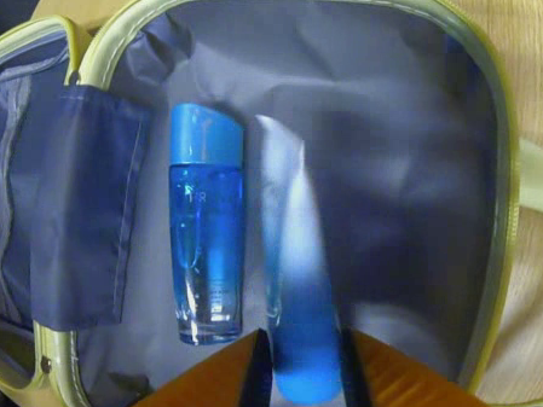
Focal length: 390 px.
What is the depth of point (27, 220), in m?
0.248
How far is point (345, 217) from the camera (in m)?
0.194
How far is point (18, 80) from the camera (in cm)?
26.8
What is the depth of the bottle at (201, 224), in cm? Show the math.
Real size ~ 4.0 cm
Endpoints: (171, 224), (246, 224)
Size in the image = 246 - 171 = 75 px
Distance from the camera = focal length * real size / size in the image = 390 * 4.0 / 75 = 20.8 cm
